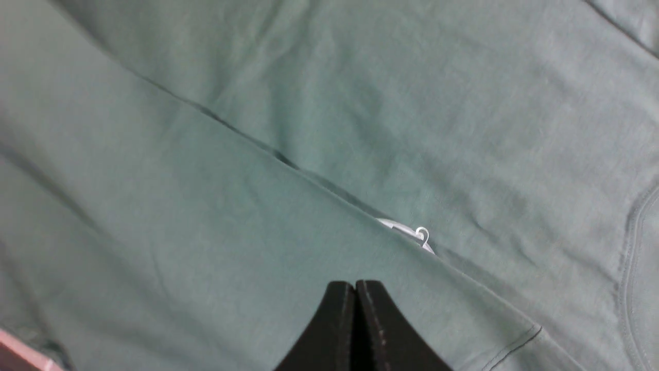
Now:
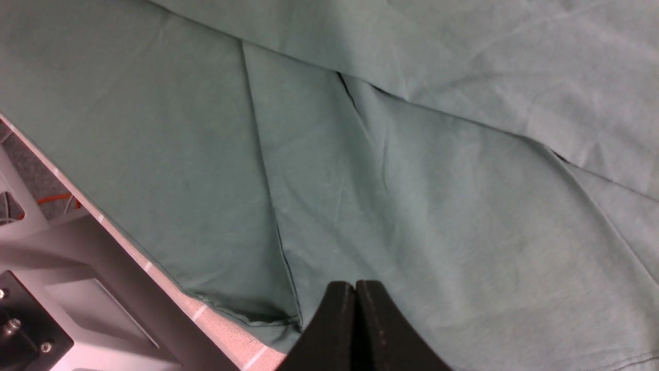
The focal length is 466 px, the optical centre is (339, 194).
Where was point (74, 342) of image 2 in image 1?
out of view
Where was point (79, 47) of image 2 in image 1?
out of view
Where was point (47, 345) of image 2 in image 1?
out of view
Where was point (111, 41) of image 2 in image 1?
out of view
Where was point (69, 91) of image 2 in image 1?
out of view
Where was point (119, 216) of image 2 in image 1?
out of view
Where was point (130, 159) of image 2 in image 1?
out of view
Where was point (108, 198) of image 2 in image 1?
out of view
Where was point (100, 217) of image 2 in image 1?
out of view
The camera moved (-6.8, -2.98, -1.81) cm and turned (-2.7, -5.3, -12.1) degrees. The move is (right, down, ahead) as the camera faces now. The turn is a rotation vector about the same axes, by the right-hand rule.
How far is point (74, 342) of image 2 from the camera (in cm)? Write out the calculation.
Match in image 1: out of view, so can't triangulate
Depth by eye ≈ 32.5 cm
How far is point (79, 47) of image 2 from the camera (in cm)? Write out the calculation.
Match in image 1: out of view, so can't triangulate
Depth by eye ≈ 33.3 cm
